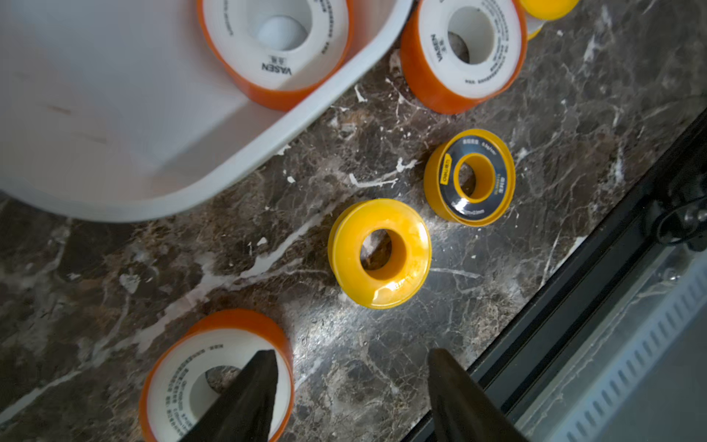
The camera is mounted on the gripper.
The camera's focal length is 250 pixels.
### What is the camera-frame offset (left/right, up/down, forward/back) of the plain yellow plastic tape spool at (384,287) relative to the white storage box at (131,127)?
13.3 cm right / 8.1 cm down / 1.0 cm forward

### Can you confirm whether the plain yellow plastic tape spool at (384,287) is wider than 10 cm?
no

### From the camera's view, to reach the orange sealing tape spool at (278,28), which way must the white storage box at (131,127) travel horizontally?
right

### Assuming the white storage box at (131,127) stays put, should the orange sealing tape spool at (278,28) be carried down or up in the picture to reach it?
down

